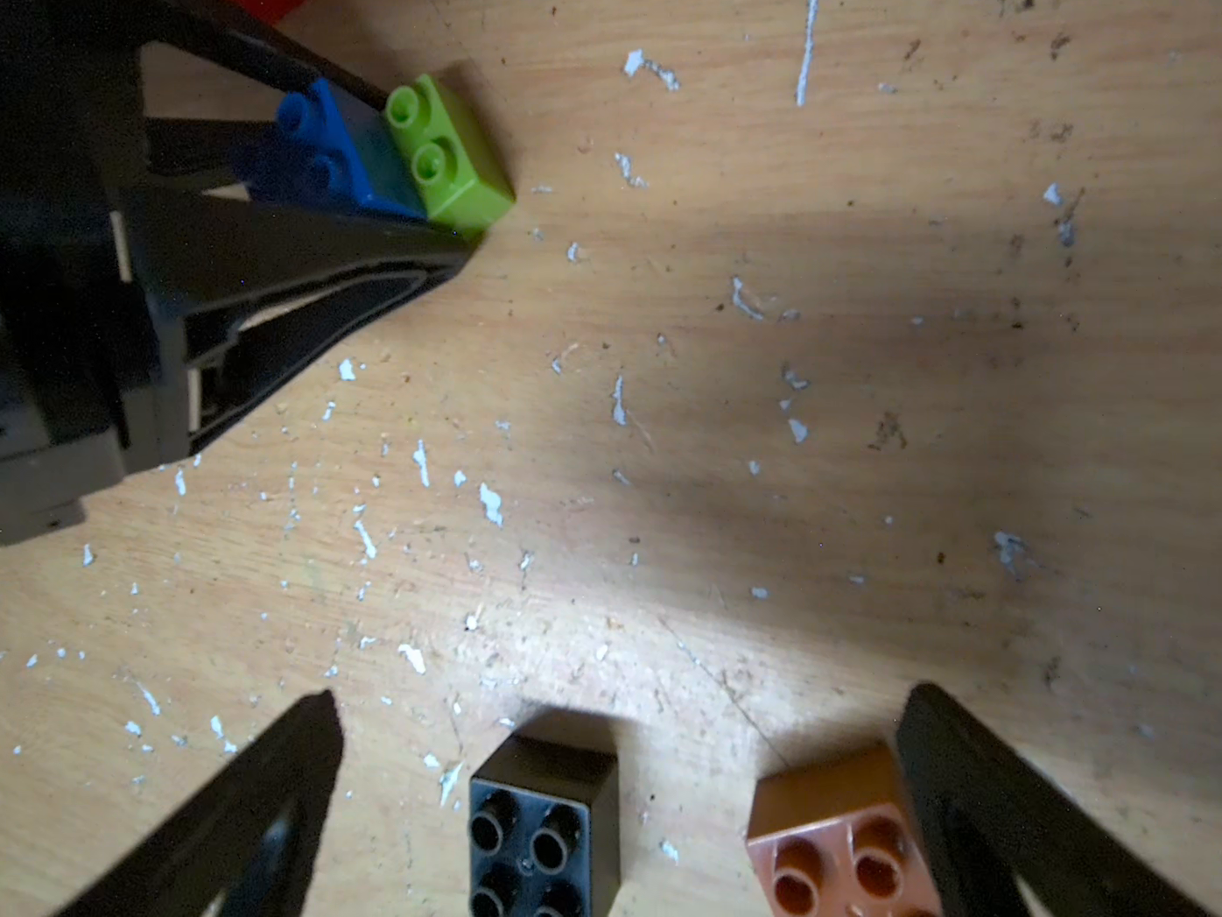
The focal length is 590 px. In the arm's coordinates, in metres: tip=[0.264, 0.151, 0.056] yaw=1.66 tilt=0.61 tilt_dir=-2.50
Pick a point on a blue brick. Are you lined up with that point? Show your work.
Blue brick: pixel (321, 149)
Going straight down, the gripper lands at: (677, 622)
Error right in the picture: about -0.079 m
Error up in the picture: about 0.105 m
Picture right, in the arm's axes = (cos(yaw), sin(yaw)) = (cos(1.66), sin(1.66)) = (-0.089, 0.996)
Picture up, in the arm's axes = (-sin(yaw), cos(yaw)) = (-0.996, -0.089)
Move = error right * picture right + error up * picture up = -0.079 * (-0.089, 0.996) + 0.105 * (-0.996, -0.089) = (-0.098, -0.088) m
New position = tip + move = (0.264, 0.151) + (-0.098, -0.088) = (0.166, 0.063) m
Distance to move = sqrt((-0.098)^2 + (-0.088)^2) = 0.132 m
Lined up (within 0.02 m)? 0.132 >= 0.02, so no
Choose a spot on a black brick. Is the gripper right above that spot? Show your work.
Black brick: pixel (540, 830)
Going straight down, the gripper lands at: (677, 622)
Error right in the picture: about -0.026 m
Error up in the picture: about -0.039 m
Picture right, in the arm's axes = (cos(yaw), sin(yaw)) = (cos(1.66), sin(1.66)) = (-0.089, 0.996)
Picture up, in the arm's axes = (-sin(yaw), cos(yaw)) = (-0.996, -0.089)
Move = error right * picture right + error up * picture up = -0.026 * (-0.089, 0.996) + (-0.039) * (-0.996, -0.089) = (0.041, -0.022) m
New position = tip + move = (0.264, 0.151) + (0.041, -0.022) = (0.305, 0.129) m
Distance to move = sqrt(0.041^2 + (-0.022)^2) = 0.047 m
Lined up (within 0.02 m)? 0.047 >= 0.02, so no
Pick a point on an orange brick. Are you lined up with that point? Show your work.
Orange brick: pixel (836, 839)
Going straight down, the gripper lands at: (677, 622)
Error right in the picture: about 0.035 m
Error up in the picture: about -0.028 m
Picture right, in the arm's axes = (cos(yaw), sin(yaw)) = (cos(1.66), sin(1.66)) = (-0.089, 0.996)
Picture up, in the arm's axes = (-sin(yaw), cos(yaw)) = (-0.996, -0.089)
Move = error right * picture right + error up * picture up = 0.035 * (-0.089, 0.996) + (-0.028) * (-0.996, -0.089) = (0.025, 0.037) m
New position = tip + move = (0.264, 0.151) + (0.025, 0.037) = (0.289, 0.188) m
Distance to move = sqrt(0.025^2 + 0.037^2) = 0.045 m
Lined up (within 0.02 m)? 0.045 >= 0.02, so no
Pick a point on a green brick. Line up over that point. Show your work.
Green brick: pixel (451, 158)
Going straight down, the gripper lands at: (677, 622)
Error right in the picture: about -0.052 m
Error up in the picture: about 0.105 m
Picture right, in the arm's axes = (cos(yaw), sin(yaw)) = (cos(1.66), sin(1.66)) = (-0.089, 0.996)
Picture up, in the arm's axes = (-sin(yaw), cos(yaw)) = (-0.996, -0.089)
Move = error right * picture right + error up * picture up = -0.052 * (-0.089, 0.996) + 0.105 * (-0.996, -0.089) = (-0.100, -0.061) m
New position = tip + move = (0.264, 0.151) + (-0.100, -0.061) = (0.164, 0.090) m
Distance to move = sqrt((-0.100)^2 + (-0.061)^2) = 0.117 m
Lined up to begin with (within 0.02 m)? 0.117 >= 0.02, so no
